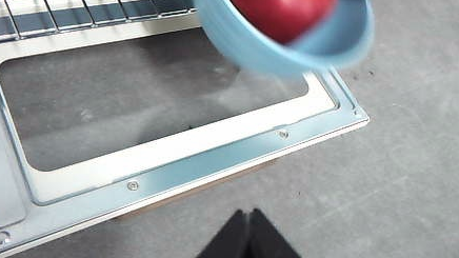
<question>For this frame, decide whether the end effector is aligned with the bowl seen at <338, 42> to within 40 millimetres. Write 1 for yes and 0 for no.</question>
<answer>0</answer>
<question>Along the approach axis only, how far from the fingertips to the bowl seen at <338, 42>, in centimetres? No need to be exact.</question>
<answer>21 centimetres</answer>
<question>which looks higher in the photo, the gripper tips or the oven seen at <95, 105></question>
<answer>The oven seen at <95, 105></answer>
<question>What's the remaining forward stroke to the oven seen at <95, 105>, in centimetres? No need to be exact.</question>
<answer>24 centimetres</answer>
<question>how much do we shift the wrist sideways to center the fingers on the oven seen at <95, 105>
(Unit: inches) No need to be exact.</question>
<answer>Left 5 inches</answer>
